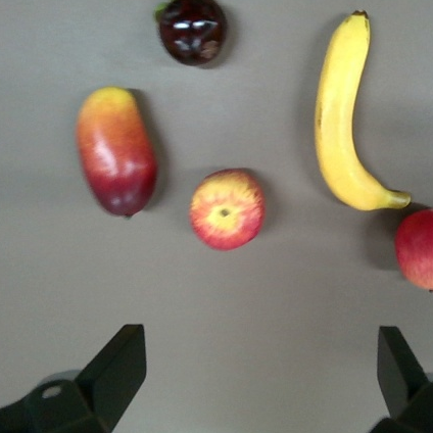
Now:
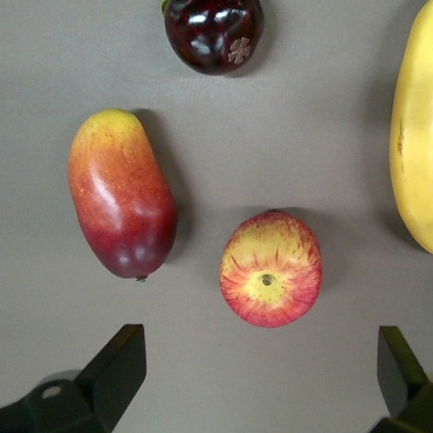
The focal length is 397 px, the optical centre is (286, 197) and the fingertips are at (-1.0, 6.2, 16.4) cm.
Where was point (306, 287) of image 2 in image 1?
[252, 218]
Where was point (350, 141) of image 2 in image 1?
[288, 120]
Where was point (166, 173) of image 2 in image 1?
[151, 138]
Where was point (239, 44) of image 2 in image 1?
[210, 45]
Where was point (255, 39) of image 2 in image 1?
[221, 42]
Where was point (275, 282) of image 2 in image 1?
[230, 214]
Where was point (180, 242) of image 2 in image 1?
[159, 192]
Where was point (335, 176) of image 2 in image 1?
[276, 145]
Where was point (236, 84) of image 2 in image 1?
[206, 73]
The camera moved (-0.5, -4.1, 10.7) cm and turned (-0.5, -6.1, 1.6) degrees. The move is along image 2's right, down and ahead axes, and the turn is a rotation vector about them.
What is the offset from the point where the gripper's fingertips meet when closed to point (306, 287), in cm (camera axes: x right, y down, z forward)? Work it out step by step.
In image 1: (252, 218)
Lens distortion: small
Corrected for the turn = (252, 218) rotated by (0.5, 6.1, -1.6) degrees = (295, 215)
Shift in y = 215 - 287 = -72 px
Pixels from centre = 215 - 197 = 18 px
Depth = (focal length * move down - pixels from centre * move ahead) / shift = (397 * (-4.1) - 18 * 10.7) / (-72) = (-1627.7 - 192.6) / (-72) = -1820.3 / (-72) = 25.3 cm
Right of the camera = (x - centre x) * depth / focal length = (306 - 286) * 25.3 / 397 = 1.3 cm
Down from the camera = (y - centre y) * depth / focal length = (287 - 197) * 25.3 / 397 = 5.7 cm
Offset = (right, down, depth) - fingertips = (1.3, 5.7, 25.3) - (-1.0, 6.2, 16.4) = (2.3, -0.5, 8.9) cm
Would the fingertips close on that exact spot? no
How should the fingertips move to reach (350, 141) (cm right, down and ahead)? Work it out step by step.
In image 1: (288, 120)
Lens distortion: small
Corrected for the turn = (288, 120) rotated by (0.5, 6.1, -1.6) degrees = (328, 115)
Shift in y = 115 - 141 = -26 px
Pixels from centre = 115 - 197 = -82 px
Depth = (focal length * move down - pixels from centre * move ahead) / shift = (397 * (-4.1) - (-82) * 10.7) / (-26) = (-1627.7 - (-877.4)) / (-26) = -750.3 / (-26) = 28.9 cm
Right of the camera = (x - centre x) * depth / focal length = (350 - 286) * 28.9 / 397 = 4.7 cm
Down from the camera = (y - centre y) * depth / focal length = (141 - 197) * 28.9 / 397 = -4.1 cm
Offset = (right, down, depth) - fingertips = (4.7, -4.1, 28.9) - (-1.0, 6.2, 16.4) = (5.7, -10.3, 12.5) cm
Would the fingertips close on that exact spot? no
